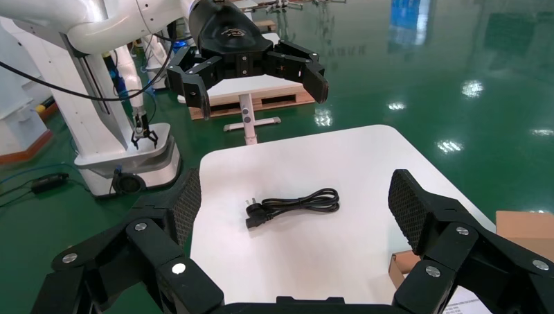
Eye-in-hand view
Q: Which one's further back, the spot at (101, 276) or the spot at (257, 177)?
A: spot at (257, 177)
Q: is the spot at (361, 170) nearer to camera compared to the spot at (539, 283)
A: no
Q: Depth estimate for the spot at (498, 248), please. I need it in millimetres. Just the number.
A: 92
Q: Estimate depth: the spot at (285, 214). I need it in millimetres. Just the number.
A: 622
Q: How far does the camera sit from the spot at (541, 232)? I need it in millimetres. Just the number.
A: 499
Q: Measure how far the spot at (539, 283) and the spot at (498, 248) are from each other. I need it in millimetres. Just the number.
A: 15
